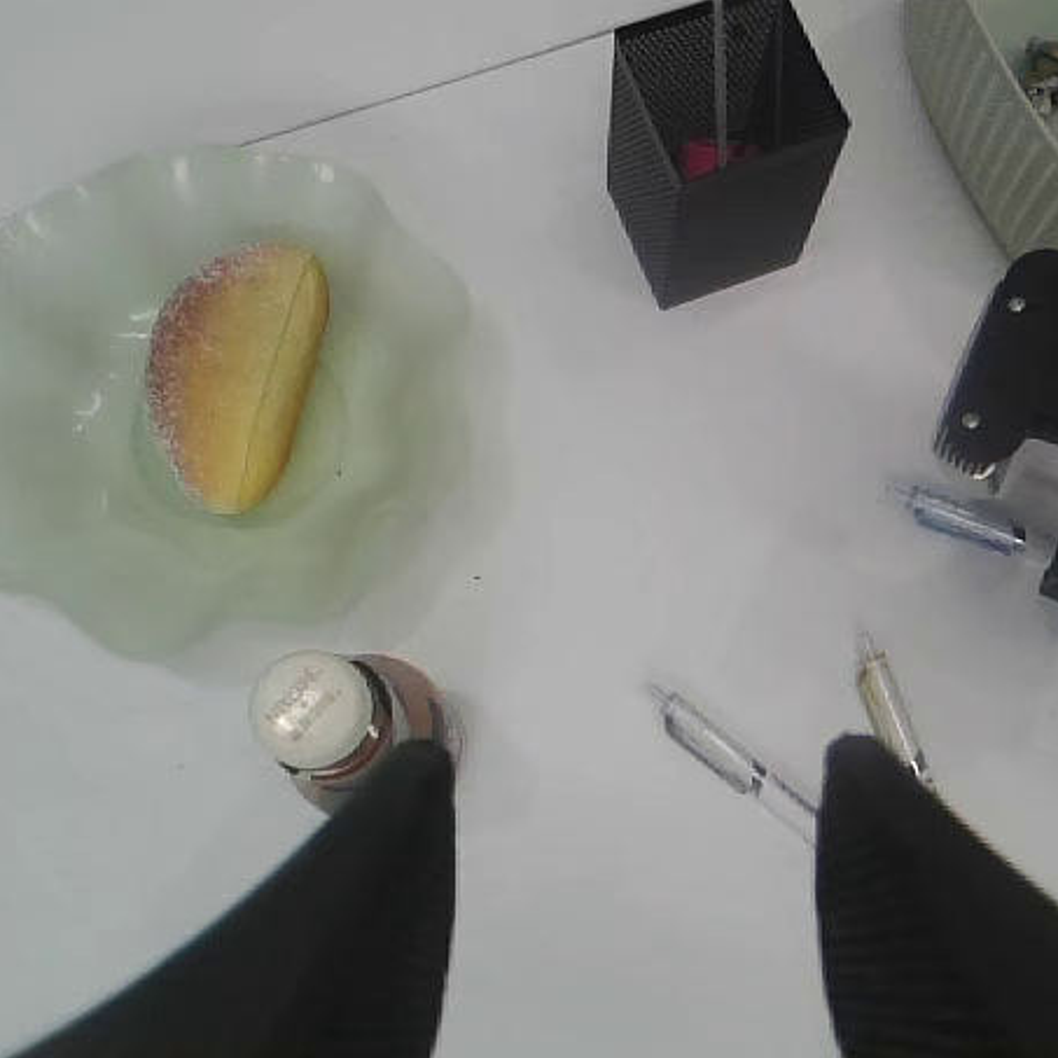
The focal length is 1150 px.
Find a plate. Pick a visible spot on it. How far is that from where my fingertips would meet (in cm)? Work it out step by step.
Where the fingertips would meet: at (638, 821), depth ≈ 12.0 cm
Plate: at (71, 514), depth ≈ 47.8 cm
Ahead = object depth - fingertip depth = 47.8 - 12.0 = 35.8 cm
Right of the fingertips ≈ -22.7 cm
Down from the fingertips ≈ -3.3 cm
Distance = sqrt(ahead^2 + right^2 + down^2) = sqrt(35.8^2 + (-22.7)^2 + (-3.3)^2) = 42.5 cm
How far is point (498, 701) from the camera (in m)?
0.485
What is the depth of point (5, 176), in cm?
54.8
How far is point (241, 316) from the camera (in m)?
0.463
